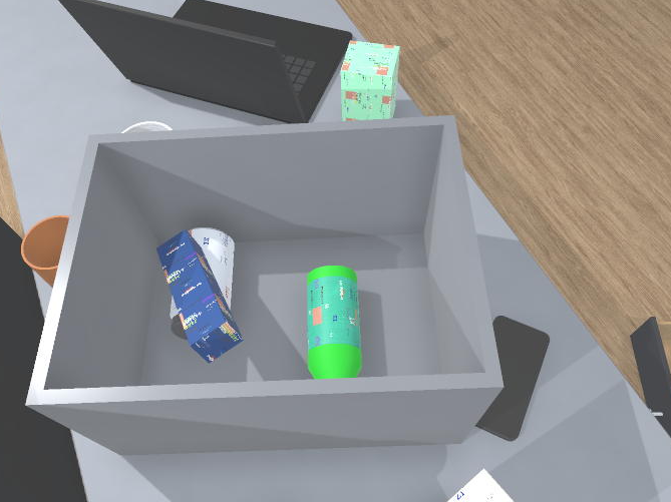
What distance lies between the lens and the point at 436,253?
693mm

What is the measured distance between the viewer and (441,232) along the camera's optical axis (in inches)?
25.67

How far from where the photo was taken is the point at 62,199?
0.854 meters

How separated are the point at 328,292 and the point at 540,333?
0.271 meters

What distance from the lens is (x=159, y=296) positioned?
76.2cm

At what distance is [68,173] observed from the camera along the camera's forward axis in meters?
0.880

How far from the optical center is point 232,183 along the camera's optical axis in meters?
0.686

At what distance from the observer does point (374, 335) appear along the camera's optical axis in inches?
28.44

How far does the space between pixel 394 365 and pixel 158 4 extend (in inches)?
32.56

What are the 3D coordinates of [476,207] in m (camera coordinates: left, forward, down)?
(-0.203, 0.820, -0.062)

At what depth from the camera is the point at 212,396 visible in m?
0.468

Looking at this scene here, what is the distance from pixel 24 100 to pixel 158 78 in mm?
249

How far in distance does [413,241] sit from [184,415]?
16.01 inches

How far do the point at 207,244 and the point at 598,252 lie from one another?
55.90 inches

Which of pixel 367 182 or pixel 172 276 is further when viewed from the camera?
pixel 367 182

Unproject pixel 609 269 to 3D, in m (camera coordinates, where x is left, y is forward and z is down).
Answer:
(-0.825, 1.723, 0.055)

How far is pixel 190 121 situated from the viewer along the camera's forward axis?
0.926m

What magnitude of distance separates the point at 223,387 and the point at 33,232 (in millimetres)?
424

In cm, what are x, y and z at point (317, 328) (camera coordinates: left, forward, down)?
(2.1, 66.7, 9.1)
